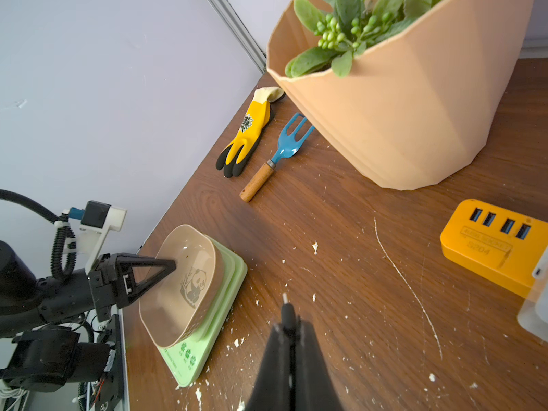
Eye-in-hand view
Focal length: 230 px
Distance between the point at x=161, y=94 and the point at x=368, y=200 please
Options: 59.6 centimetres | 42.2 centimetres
59.6 centimetres
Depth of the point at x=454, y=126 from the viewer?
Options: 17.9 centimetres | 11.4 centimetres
17.9 centimetres
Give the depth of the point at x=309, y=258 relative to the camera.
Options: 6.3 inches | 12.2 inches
12.2 inches
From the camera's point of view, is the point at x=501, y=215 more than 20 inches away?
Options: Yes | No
No
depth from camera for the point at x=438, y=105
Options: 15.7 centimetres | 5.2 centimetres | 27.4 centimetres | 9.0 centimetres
15.7 centimetres
